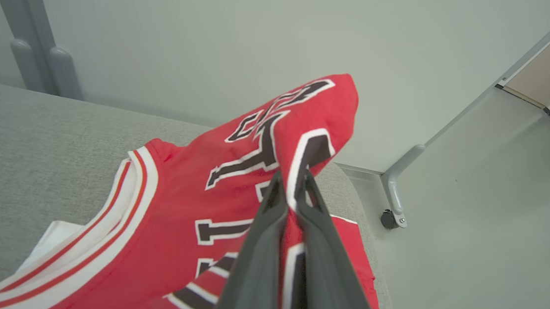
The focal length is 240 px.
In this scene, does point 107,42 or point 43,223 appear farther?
point 107,42

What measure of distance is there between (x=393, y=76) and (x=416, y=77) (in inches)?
2.44

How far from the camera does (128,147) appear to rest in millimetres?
260

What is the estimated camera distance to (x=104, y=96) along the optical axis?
590 mm

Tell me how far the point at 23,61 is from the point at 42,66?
0.04m

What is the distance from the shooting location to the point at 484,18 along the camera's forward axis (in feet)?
1.60

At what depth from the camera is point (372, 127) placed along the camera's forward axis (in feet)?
2.37

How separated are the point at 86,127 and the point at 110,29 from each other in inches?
12.82

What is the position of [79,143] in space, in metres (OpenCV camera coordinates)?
(-0.196, -0.011, 0.244)

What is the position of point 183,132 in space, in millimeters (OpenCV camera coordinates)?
(-114, -28, 306)

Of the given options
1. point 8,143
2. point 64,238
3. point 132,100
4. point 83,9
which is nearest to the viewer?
point 64,238

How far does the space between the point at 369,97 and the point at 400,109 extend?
0.366ft

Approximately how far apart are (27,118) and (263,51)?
1.337 feet

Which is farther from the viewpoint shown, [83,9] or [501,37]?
[501,37]

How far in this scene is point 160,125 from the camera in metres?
0.30

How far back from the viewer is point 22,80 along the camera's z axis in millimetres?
526

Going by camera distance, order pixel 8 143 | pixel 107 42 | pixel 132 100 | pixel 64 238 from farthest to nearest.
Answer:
pixel 132 100, pixel 107 42, pixel 8 143, pixel 64 238

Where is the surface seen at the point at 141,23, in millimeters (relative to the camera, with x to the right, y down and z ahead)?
(-257, -252, 470)

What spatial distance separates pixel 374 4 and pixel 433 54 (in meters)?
0.20

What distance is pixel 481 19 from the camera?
0.49 metres

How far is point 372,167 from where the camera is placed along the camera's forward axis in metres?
0.84

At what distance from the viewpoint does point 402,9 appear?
471 mm

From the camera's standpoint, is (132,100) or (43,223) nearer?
(43,223)
